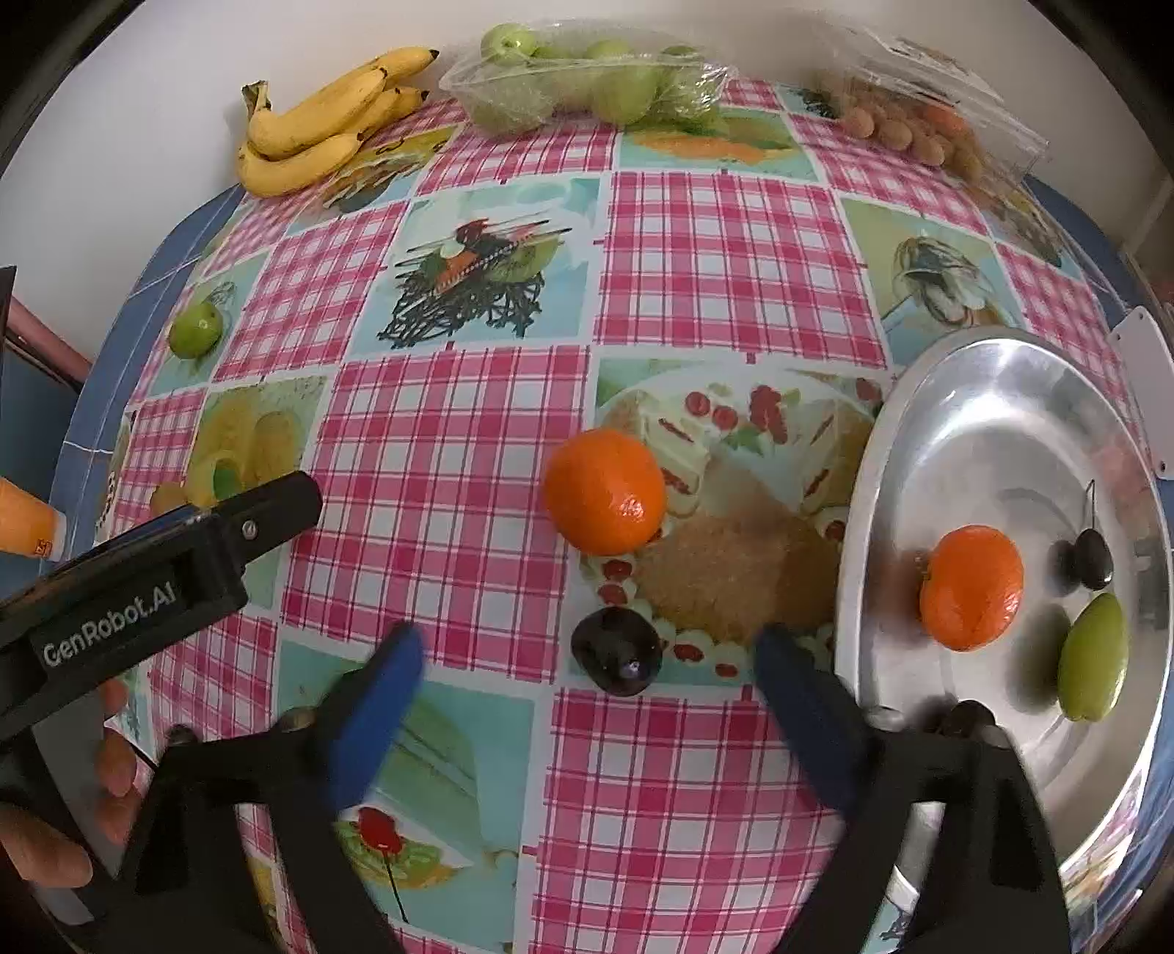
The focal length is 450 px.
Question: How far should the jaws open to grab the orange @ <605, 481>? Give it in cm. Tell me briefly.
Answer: The physical width of the orange @ <605, 481> comes out to 3.3 cm.

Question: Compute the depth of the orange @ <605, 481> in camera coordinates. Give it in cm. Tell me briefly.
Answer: Along the camera's viewing axis, the orange @ <605, 481> is 11.9 cm out.

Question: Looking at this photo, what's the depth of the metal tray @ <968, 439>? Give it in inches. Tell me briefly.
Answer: The range from the camera to the metal tray @ <968, 439> is 5.2 in.

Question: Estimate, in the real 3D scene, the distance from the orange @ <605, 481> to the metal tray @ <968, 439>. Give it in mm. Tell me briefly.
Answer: The distance from the orange @ <605, 481> to the metal tray @ <968, 439> is 151 mm.

